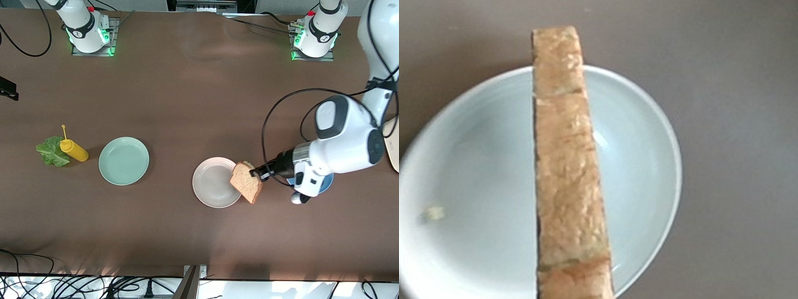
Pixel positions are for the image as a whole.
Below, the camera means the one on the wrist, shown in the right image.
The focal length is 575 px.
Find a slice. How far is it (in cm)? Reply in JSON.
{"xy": [574, 224], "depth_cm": 14.3}
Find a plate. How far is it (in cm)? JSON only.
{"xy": [469, 224], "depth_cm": 37.6}
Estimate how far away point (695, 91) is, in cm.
41.8
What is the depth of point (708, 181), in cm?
46.3
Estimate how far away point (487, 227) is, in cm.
38.4
